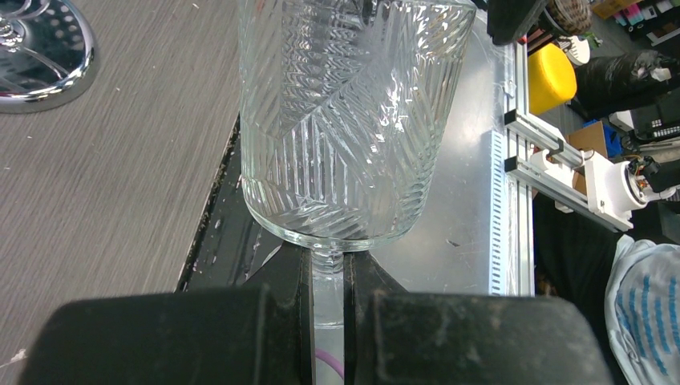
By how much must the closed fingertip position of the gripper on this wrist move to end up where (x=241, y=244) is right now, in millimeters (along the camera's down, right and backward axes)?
(41, -111, -254)

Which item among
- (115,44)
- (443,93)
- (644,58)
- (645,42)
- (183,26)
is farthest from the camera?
(645,42)

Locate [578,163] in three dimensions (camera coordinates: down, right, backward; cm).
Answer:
(-7.2, 56.5, -81.3)

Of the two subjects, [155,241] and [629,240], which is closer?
[155,241]

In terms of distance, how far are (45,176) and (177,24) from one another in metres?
0.235

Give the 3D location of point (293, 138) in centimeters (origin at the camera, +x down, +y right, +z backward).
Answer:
(-1.4, -1.2, -9.1)

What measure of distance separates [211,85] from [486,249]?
0.510m

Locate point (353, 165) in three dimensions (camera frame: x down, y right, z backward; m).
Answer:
(-0.007, 0.004, -0.093)

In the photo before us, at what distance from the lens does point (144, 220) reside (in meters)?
0.361

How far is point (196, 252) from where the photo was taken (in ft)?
1.241

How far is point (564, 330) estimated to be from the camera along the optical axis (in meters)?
0.032

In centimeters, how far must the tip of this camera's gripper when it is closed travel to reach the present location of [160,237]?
28.7

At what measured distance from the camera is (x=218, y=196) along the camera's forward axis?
1.329 ft

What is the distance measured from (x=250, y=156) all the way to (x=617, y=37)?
450.4 cm

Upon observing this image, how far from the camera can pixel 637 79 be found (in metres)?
2.357

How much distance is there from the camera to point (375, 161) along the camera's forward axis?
0.306ft

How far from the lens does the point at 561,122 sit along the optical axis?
2.451 m

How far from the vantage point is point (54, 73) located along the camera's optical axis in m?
0.337

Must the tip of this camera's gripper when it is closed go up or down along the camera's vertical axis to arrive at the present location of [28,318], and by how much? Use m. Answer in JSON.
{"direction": "down", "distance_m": 0.090}

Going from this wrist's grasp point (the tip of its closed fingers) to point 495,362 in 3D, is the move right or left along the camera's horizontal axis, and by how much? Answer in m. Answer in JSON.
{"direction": "right", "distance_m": 0.017}

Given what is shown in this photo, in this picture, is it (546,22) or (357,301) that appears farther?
(546,22)

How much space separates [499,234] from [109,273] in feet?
1.968

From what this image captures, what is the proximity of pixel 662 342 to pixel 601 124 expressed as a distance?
3.763 feet

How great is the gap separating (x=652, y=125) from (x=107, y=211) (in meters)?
4.035

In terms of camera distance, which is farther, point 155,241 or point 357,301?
point 155,241

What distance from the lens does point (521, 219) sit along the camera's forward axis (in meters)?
0.680

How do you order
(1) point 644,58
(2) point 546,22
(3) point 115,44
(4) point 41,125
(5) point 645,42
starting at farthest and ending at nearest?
(5) point 645,42
(1) point 644,58
(2) point 546,22
(3) point 115,44
(4) point 41,125
